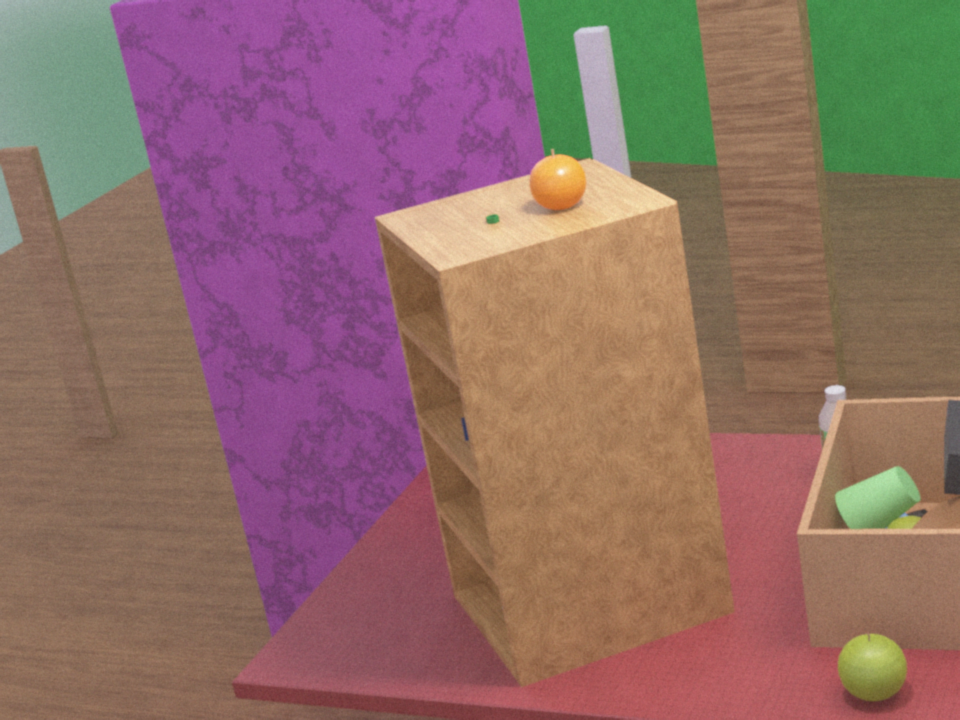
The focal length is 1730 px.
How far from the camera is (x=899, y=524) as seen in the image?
2.369 m

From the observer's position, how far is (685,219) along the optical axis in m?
6.100

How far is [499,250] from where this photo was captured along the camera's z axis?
212.1 cm

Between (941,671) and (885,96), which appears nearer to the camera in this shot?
(941,671)

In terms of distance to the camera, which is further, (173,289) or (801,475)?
(173,289)

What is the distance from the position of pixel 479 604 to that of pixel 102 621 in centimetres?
186.8

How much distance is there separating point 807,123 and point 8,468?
2514mm

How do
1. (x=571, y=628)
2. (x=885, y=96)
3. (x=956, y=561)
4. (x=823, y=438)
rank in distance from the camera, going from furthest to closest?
(x=885, y=96)
(x=823, y=438)
(x=571, y=628)
(x=956, y=561)

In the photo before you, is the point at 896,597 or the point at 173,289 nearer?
the point at 896,597

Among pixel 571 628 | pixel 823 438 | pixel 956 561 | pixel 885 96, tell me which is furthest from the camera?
pixel 885 96

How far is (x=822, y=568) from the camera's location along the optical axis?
7.293 feet

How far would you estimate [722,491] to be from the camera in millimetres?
2723

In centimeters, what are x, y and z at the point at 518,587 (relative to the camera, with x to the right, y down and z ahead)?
(5.0, 29.8, 226.1)

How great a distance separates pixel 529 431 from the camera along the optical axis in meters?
2.196

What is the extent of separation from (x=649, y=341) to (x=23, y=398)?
380.7 cm

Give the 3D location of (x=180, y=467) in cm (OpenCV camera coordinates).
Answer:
(-84.5, 30.3, 487.6)

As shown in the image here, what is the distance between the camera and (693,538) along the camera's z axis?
2.329 meters

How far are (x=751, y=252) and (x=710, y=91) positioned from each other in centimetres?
43.8

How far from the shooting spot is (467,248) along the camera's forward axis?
7.060 ft

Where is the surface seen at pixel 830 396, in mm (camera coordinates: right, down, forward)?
(535, 56, 2640)

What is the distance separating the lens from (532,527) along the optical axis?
7.352 ft

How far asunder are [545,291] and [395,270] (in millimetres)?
296

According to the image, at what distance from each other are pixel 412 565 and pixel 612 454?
549 mm
